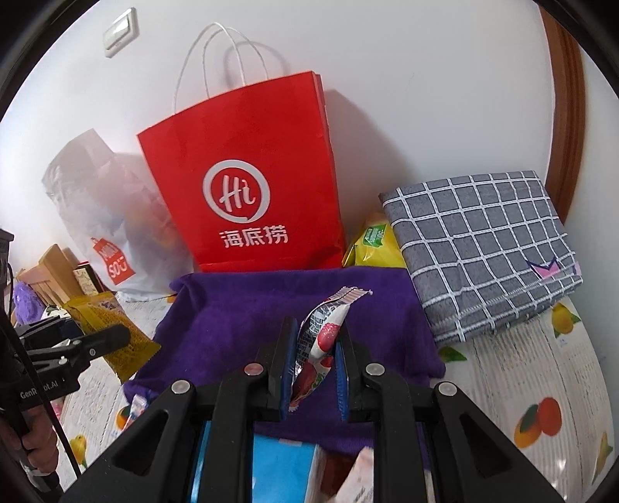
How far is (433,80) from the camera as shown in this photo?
243mm

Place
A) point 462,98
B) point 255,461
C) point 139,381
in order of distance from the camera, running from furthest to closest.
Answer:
point 462,98 → point 139,381 → point 255,461

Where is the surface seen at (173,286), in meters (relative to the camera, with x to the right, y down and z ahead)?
(-0.230, 0.038, 0.338)

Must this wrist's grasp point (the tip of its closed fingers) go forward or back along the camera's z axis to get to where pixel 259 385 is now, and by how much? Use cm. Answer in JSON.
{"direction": "back", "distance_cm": 5.9}

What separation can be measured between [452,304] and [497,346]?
0.289ft

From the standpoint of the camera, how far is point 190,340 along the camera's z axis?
0.958ft

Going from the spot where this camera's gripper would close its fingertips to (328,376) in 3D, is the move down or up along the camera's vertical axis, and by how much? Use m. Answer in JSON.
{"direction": "down", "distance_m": 0.082}

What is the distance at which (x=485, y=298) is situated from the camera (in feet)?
0.741

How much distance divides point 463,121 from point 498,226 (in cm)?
17.6

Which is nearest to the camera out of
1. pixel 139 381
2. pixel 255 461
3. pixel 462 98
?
pixel 255 461

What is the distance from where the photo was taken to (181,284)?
336 mm

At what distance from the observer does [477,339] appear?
0.228m

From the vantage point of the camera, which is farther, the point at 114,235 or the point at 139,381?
the point at 114,235

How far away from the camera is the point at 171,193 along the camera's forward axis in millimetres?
261

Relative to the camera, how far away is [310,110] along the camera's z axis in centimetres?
19.8

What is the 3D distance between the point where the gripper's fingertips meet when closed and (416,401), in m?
0.074

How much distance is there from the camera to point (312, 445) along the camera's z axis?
0.456 ft

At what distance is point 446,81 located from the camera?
0.787ft

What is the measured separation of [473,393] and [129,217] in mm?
488

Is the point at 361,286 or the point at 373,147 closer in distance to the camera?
the point at 361,286

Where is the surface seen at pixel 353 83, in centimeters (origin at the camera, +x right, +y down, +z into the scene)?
(5.5, -25.7, 26.6)

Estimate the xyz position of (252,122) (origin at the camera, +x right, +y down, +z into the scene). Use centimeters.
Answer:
(-6.3, -14.3, 20.5)

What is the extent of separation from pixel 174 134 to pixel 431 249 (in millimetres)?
339

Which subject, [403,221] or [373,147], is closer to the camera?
[403,221]

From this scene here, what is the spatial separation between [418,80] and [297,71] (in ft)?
0.584

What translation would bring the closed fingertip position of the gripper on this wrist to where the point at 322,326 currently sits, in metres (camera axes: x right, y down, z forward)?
(0.002, -0.010, -0.031)

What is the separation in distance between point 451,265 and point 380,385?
0.245m
